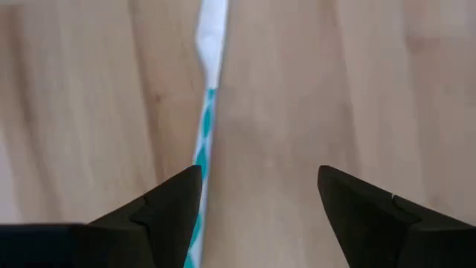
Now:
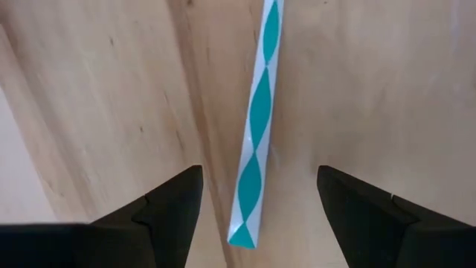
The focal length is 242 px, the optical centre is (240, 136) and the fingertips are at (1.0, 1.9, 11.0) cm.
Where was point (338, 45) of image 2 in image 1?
[250, 128]
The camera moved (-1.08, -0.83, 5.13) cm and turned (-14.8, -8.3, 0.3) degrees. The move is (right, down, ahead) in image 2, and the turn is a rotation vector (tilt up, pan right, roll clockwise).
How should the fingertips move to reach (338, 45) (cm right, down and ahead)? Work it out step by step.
Same point in image 1: (250, 128)
Lens distortion: small
With the camera's turn undone = (250, 128) rotated by (14.8, 8.3, -0.3) degrees = (287, 62)
Shift in x = 287 - 338 = -51 px
Pixels from centre = 287 - 240 = 47 px
Depth = (focal length · move right - pixels from centre · move ahead) / shift = (242 · (-1.08) - 47 · 5.13) / (-51) = (-261.36 - 241.11) / (-51) = -502.47 / (-51) = 9.9 cm
Right of the camera = (x - centre x) · depth / focal length = (338 - 240) · 9.9 / 242 = 4.0 cm
Down from the camera = (y - centre y) · depth / focal length = (45 - 136) · 9.9 / 242 = -3.7 cm
From the fingertips = (right, down, depth) - fingertips = (4.0, -3.7, 9.9) - (1.0, 1.9, 11.0) = (3.0, -5.6, -1.1) cm
Would the fingertips close on that exact spot? no
